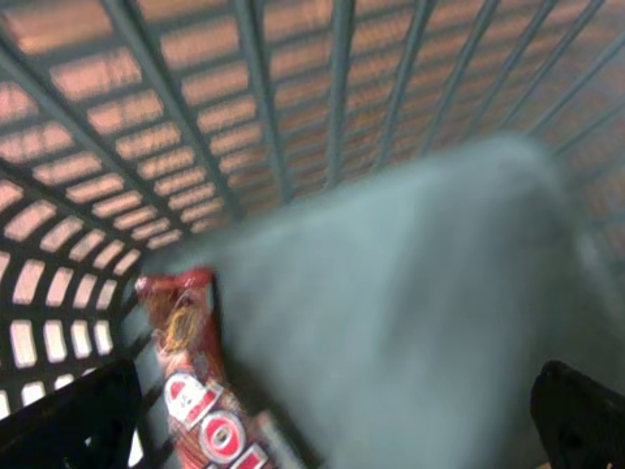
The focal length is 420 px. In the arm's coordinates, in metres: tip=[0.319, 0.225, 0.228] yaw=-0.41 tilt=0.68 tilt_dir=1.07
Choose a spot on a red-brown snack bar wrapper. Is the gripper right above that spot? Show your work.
Red-brown snack bar wrapper: pixel (219, 437)
Spot straight below the gripper: (308, 348)
Error right in the image ≈ -0.056 m
Error up in the image ≈ -0.053 m
Image right, in the arm's axes = (cos(yaw), sin(yaw)) = (cos(-0.41), sin(-0.41)) = (0.917, -0.399)
Image up, in the arm's axes = (-sin(yaw), cos(yaw)) = (0.399, 0.917)
Move = error right · image right + error up · image up = -0.056 · (0.917, -0.399) + (-0.053) · (0.399, 0.917) = (-0.072, -0.026) m
Goal = tip + move = (0.319, 0.225) + (-0.072, -0.026) = (0.247, 0.199) m
Distance to move = √((-0.072)² + (-0.026)²) = 0.077 m
Lined up (within 0.02 m)? 0.077 ≥ 0.02, so no
